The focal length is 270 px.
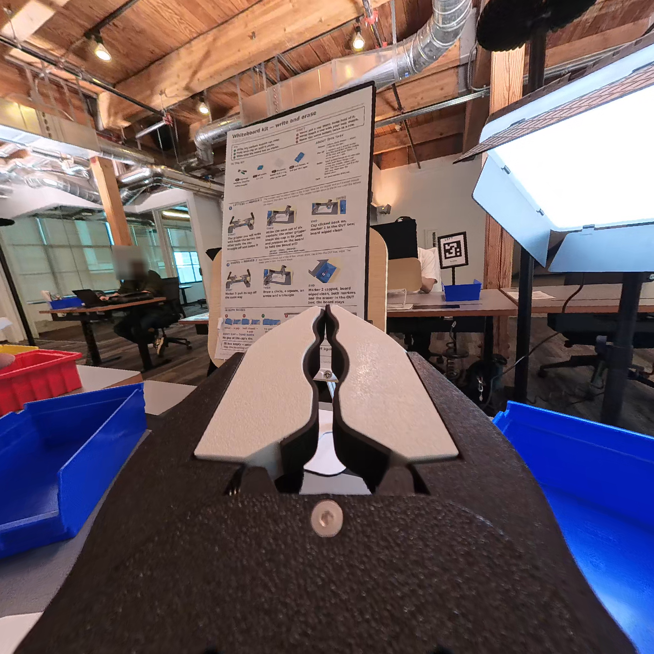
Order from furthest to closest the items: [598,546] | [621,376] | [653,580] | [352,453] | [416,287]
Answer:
[416,287], [621,376], [598,546], [653,580], [352,453]

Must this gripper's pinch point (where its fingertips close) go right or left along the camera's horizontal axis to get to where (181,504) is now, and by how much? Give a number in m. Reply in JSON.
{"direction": "left", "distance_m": 0.029}

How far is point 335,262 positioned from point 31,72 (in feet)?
16.339

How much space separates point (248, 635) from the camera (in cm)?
3.8

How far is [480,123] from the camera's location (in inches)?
165.64

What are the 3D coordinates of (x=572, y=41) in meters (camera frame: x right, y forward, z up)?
(2.965, 3.319, 3.459)

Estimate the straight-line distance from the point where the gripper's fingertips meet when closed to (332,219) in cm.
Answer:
32.7

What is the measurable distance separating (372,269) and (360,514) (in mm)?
374

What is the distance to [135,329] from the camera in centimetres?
330.0

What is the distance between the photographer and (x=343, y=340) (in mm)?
102

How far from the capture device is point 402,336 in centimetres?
305.6

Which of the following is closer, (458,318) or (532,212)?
(532,212)

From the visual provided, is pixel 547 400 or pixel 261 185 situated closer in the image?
pixel 261 185

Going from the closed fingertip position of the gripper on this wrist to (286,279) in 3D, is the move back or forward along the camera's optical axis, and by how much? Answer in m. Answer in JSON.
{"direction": "forward", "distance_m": 0.313}

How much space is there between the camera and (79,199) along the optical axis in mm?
4637

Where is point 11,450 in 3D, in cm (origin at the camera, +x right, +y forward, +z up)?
(-56.5, 49.2, -22.1)

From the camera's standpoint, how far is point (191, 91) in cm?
311.3

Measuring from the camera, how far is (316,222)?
1.448 feet

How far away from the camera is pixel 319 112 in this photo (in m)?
0.456

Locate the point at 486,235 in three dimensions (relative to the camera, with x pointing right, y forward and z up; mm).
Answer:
(1336, 2297, 769)

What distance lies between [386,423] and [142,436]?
0.673m

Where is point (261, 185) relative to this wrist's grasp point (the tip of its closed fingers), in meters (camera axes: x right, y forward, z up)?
(-0.117, 0.348, 0.245)

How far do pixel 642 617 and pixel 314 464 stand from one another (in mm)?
356

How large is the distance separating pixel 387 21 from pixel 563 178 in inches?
149.85

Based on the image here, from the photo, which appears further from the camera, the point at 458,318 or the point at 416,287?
the point at 416,287

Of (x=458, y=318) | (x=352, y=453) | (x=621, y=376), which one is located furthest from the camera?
(x=458, y=318)

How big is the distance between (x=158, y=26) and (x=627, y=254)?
4.222 metres
